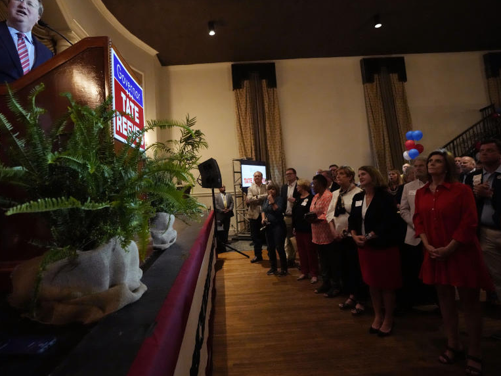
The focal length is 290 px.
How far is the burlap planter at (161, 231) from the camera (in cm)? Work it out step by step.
Edges: (163, 212), (163, 250)
Physical span ≈ 18.9 cm
Span in the image = 250 - 212 = 38 px
Distance = focal length × physical span / span in the image = 290 × 18.9 / 38 = 144.2 cm
